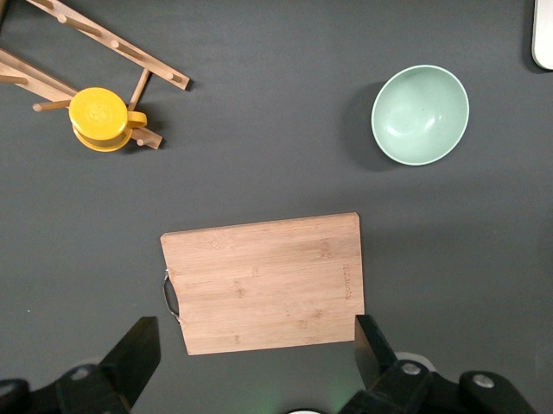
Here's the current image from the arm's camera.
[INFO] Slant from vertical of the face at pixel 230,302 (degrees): 89
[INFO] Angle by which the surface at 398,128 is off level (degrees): 8
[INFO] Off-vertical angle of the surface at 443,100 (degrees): 40
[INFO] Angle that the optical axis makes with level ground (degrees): 75
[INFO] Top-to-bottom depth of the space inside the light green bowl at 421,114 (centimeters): 4.4
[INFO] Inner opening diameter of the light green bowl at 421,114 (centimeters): 12.5
